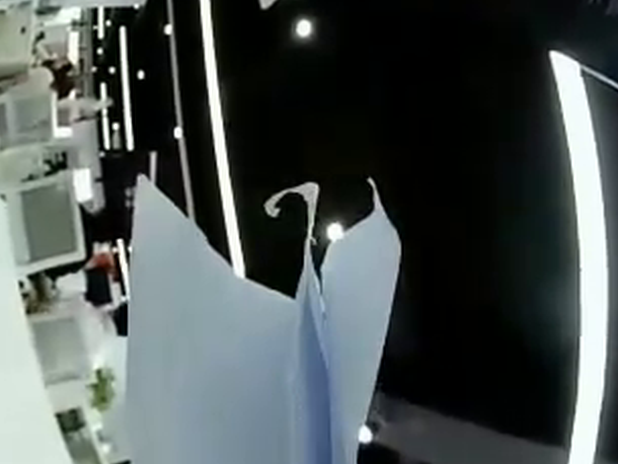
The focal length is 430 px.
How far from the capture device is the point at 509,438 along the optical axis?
218.8 cm

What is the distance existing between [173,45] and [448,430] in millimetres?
5550

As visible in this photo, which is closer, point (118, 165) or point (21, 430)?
point (21, 430)

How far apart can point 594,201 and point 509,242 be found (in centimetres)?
71.9

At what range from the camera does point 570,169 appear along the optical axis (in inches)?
70.93

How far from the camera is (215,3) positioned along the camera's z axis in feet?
13.653

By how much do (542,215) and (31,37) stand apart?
3.581 m

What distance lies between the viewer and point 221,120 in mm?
4245

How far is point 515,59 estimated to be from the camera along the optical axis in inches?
76.34

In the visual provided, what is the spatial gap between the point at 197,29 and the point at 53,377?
440.1 cm

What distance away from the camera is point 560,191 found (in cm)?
186.4

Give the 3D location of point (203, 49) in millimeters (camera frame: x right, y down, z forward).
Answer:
(-1272, -2246, 4780)

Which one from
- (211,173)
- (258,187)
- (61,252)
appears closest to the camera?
(61,252)

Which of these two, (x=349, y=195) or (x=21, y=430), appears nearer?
(x=21, y=430)

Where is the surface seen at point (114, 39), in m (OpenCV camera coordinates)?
(-2.679, -2.738, 5.085)

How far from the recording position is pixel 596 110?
161.9 centimetres

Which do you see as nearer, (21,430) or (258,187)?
(21,430)

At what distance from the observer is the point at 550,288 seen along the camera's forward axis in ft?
6.425

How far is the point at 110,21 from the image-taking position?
5.072 meters

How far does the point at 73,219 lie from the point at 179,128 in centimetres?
376.7

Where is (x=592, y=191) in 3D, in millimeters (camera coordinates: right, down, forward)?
(1137, -190, 1444)

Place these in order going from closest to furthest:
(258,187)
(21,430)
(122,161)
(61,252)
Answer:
(21,430) → (61,252) → (122,161) → (258,187)

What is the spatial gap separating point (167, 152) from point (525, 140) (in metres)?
4.520
